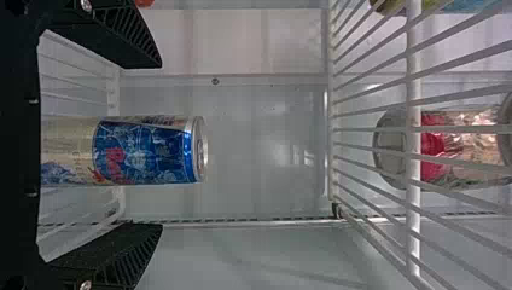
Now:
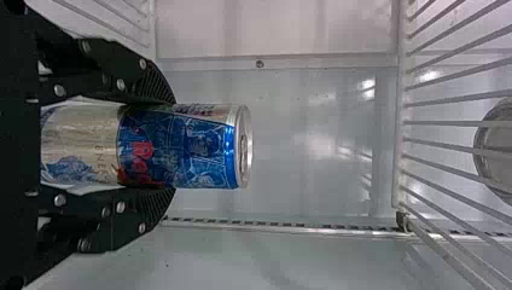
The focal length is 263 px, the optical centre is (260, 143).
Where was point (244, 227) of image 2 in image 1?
[205, 225]
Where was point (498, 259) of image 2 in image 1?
[402, 232]
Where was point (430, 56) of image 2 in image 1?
[350, 76]
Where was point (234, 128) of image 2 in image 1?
[191, 134]
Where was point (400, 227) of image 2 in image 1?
[334, 215]
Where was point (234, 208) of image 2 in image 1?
[196, 209]
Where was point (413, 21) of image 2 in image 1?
[336, 49]
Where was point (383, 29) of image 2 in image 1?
[315, 55]
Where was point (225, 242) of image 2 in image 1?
[188, 237]
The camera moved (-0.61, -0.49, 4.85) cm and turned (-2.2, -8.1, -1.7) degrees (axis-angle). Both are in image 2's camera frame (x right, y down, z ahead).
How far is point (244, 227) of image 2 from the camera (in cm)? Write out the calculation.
Same point in image 1: (205, 225)
Lens distortion: small
With the camera's turn undone = (205, 225) rotated by (2.2, 8.1, 1.7) degrees = (241, 211)
Disparity in y = 211 - 227 = -16 px
Pixels from centre = 211 - 143 = 68 px
Depth = (focal length * move down - pixels from centre * move ahead) / disparity = (263 * (-0.49) - 68 * 4.85) / (-16) = (-128.87 - 329.8) / (-16) = -458.67 / (-16) = 28.7 cm
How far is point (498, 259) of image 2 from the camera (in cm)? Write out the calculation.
Same point in image 1: (402, 232)
Lens distortion: small
With the camera's turn undone = (402, 232) rotated by (2.2, 8.1, 1.7) degrees = (449, 234)
Disparity in x = 449 - 498 = -49 px
Pixels from centre = 449 - 260 = 189 px
Depth = (focal length * move right - pixels from centre * move ahead) / disparity = (263 * (-0.61) - 189 * 4.85) / (-49) = (-160.43 - 916.65) / (-49) = -1077.08 / (-49) = 22.0 cm
